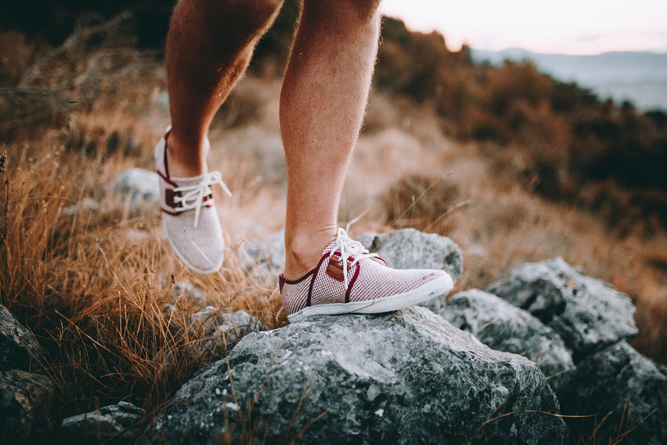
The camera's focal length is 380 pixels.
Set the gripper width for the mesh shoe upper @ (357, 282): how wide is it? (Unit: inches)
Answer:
about 4.1in
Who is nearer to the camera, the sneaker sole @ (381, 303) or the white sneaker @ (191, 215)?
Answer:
the sneaker sole
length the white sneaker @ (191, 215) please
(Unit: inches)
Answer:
about 11.2in
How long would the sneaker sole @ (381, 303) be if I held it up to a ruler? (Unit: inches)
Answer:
about 9.4in
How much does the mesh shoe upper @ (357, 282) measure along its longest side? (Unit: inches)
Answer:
about 9.7in
